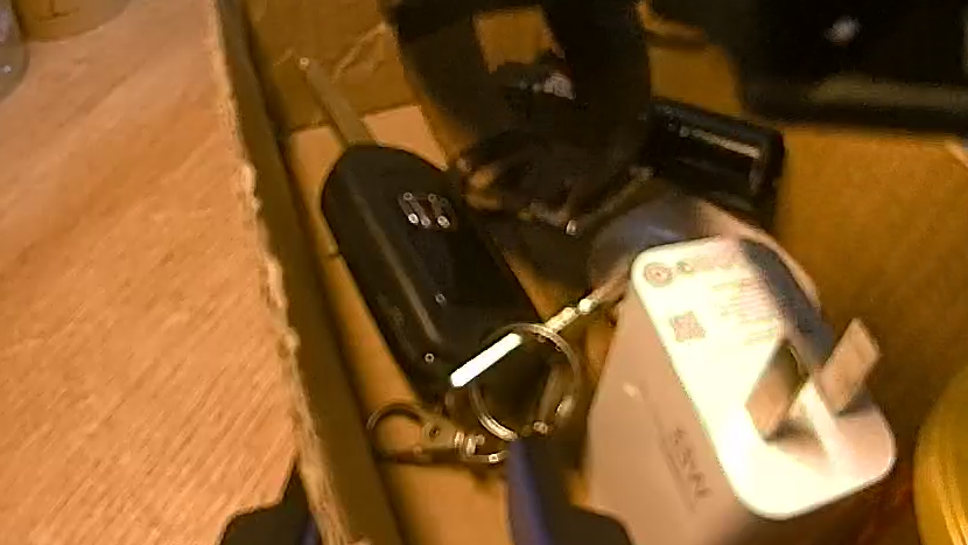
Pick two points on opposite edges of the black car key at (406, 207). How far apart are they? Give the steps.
Physical size ≈ 3.0 cm
Endpoints: (340, 249), (448, 181)
Size in the image = √((448 − 340)² + (249 − 181)²) = 128 px
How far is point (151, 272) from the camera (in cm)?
18.4
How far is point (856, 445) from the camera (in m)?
0.082
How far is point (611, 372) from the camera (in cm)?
11.6
